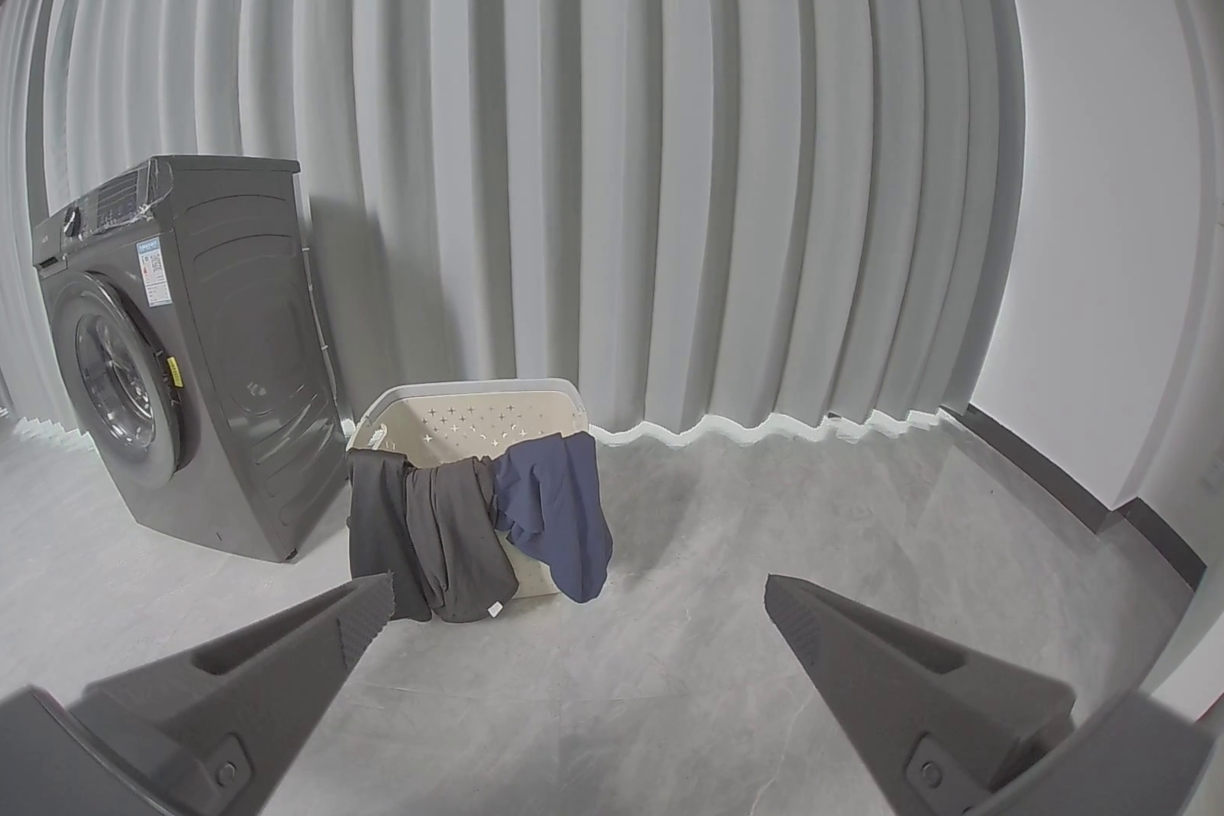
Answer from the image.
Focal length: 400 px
<question>Can I get the width of the navy garment at <546, 480>?
[1] 36.2 cm
[2] 9.7 cm
[3] 15.0 cm
[4] 23.3 cm</question>
<answer>[3]</answer>
<question>Is the dark grey garment at <449, 500> nearer the camera than the basket at <474, 418>, or is it the reverse?
[1] the dark grey garment
[2] the basket</question>
<answer>[1]</answer>
